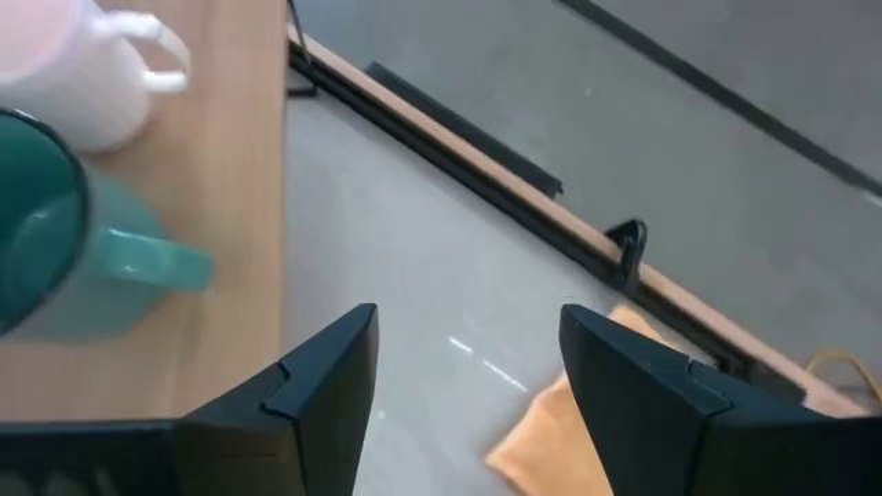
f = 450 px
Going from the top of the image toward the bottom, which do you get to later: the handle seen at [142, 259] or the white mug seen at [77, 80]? the handle
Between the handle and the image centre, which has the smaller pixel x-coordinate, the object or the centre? the object
